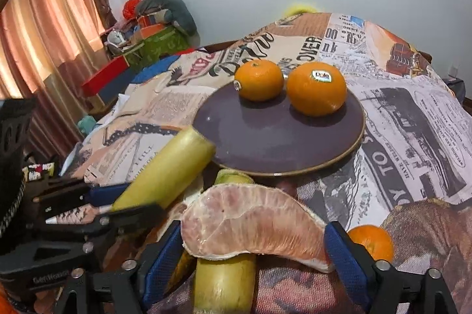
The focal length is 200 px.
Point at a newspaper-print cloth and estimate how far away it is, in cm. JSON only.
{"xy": [420, 177], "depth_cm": 14.1}
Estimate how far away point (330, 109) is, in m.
0.19
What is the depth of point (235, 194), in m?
0.11
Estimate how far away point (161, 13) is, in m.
1.09
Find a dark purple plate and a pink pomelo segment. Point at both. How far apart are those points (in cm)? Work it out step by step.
Dark purple plate: at (268, 138), depth ~ 20.7 cm
Pink pomelo segment: at (232, 220), depth ~ 10.6 cm
Gap across the image ~ 6.7 cm
Depth gap = 20.7 - 10.6 = 10.1 cm
Straight-line distance = sqrt(gap across the image**2 + depth gap**2) = sqrt(6.7**2 + 10.1**2) = 12.1 cm
